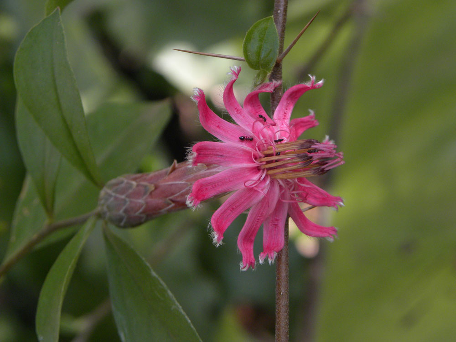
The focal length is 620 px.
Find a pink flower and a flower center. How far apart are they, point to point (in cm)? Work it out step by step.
Pink flower: at (262, 168), depth ≈ 13.9 cm
Flower center: at (300, 159), depth ≈ 13.6 cm
Difference across the image ≈ 0.8 cm
Depth difference = 13.9 − 13.6 = 0.3 cm
Distance = √(difference across the image² + depth difference²) = √(0.8² + 0.3²) = 0.9 cm
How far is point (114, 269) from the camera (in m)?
0.162
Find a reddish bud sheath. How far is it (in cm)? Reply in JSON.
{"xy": [149, 193], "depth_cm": 15.0}
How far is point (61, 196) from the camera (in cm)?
19.2
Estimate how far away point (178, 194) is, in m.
0.144
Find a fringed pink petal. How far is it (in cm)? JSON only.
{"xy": [256, 225], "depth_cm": 13.8}
